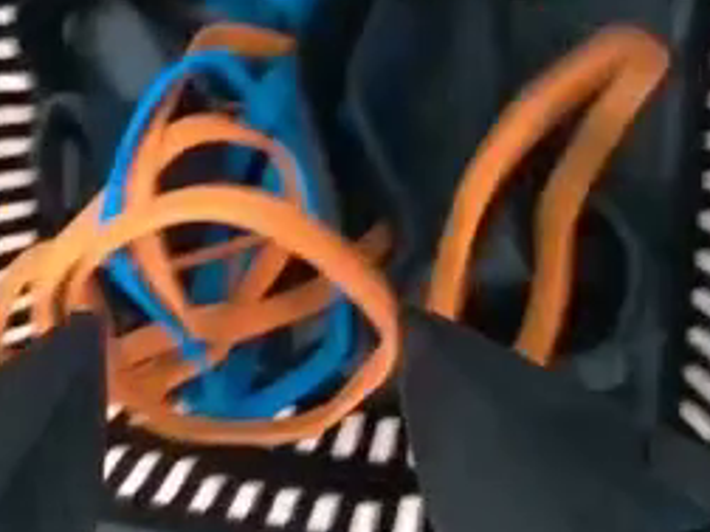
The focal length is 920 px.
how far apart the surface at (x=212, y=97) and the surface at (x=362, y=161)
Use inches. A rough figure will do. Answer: Roughly 1 inch
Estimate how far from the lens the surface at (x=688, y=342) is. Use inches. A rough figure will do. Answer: Roughly 7 inches
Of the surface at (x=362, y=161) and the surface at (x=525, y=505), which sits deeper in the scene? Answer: The surface at (x=362, y=161)
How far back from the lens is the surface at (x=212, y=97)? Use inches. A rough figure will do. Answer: Roughly 6 inches
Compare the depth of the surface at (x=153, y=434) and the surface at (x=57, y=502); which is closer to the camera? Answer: The surface at (x=57, y=502)
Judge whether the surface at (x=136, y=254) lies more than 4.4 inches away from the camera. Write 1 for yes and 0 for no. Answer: 1
